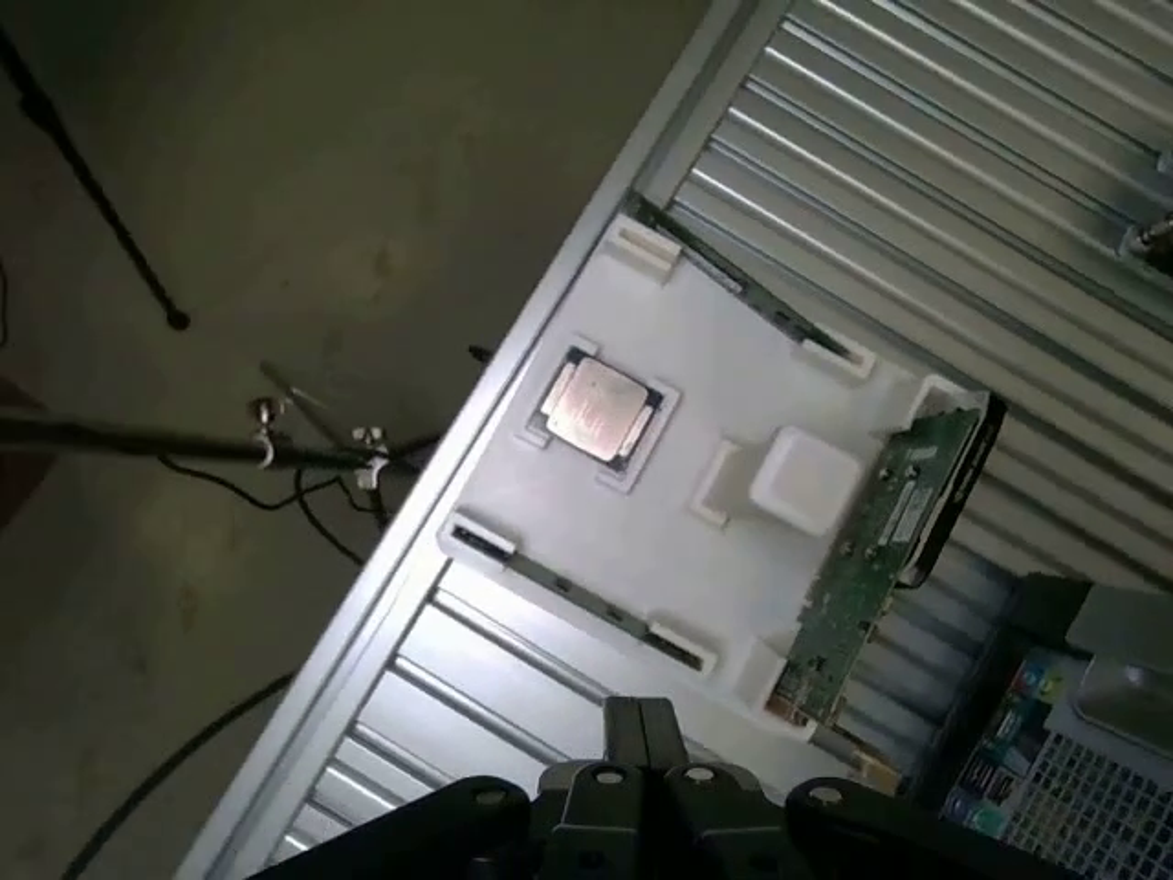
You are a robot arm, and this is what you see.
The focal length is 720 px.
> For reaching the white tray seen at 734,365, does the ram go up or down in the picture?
Up.
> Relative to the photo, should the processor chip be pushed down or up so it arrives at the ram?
Down.
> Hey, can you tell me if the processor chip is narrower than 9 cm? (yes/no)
Yes.
